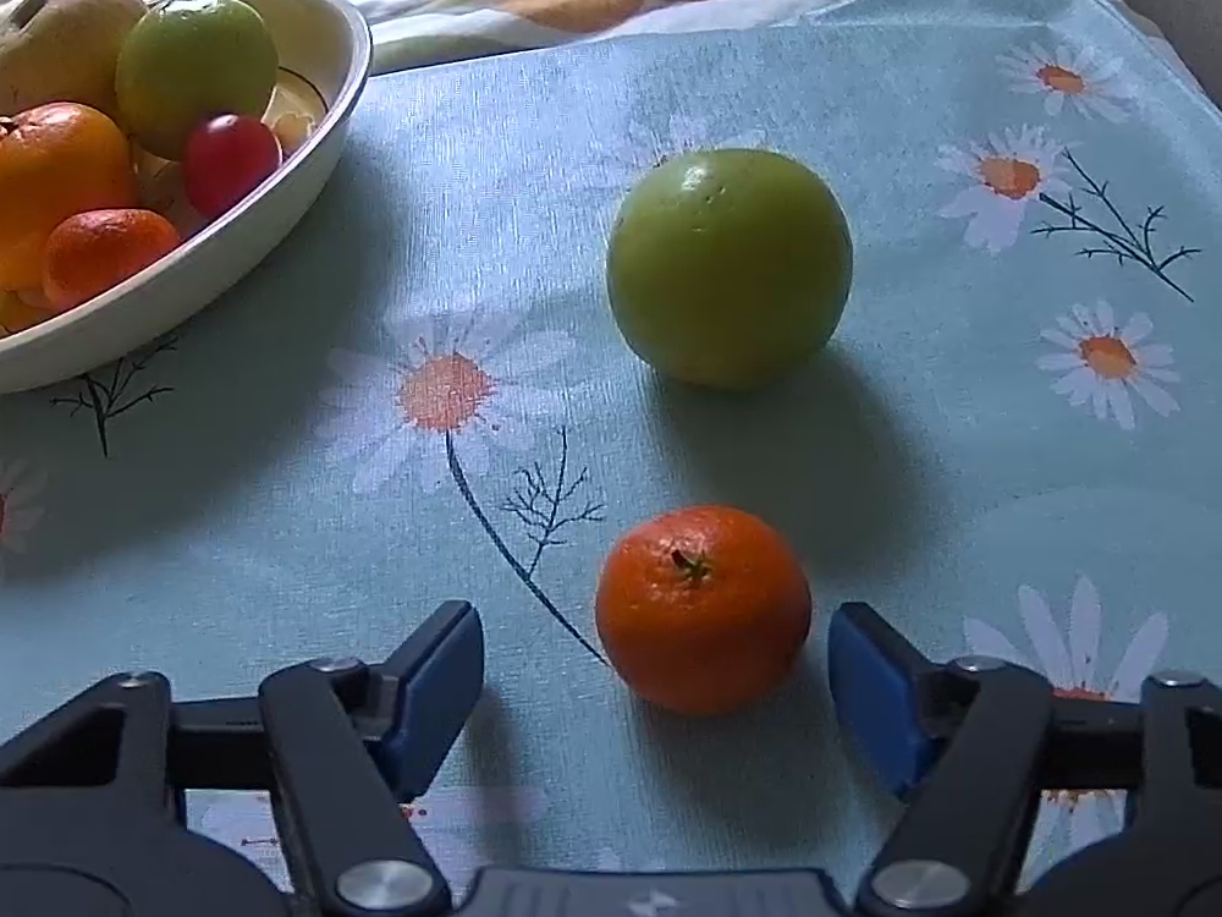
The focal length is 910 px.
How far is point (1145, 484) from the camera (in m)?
0.181
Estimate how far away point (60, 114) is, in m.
0.210
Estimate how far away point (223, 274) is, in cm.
20.9
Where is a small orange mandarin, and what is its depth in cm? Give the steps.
Pixel: (702, 608)
Edges: (606, 658), (798, 563)
Size in the image = √((798 - 606)² + (658 - 563)²) = 214 px
True size ≈ 3.5 cm
Distance = focal length × true size / size in the image = 910 × 3.5 / 214 = 14.9 cm
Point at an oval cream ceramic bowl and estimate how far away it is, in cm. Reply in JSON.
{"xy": [271, 203], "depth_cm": 20.8}
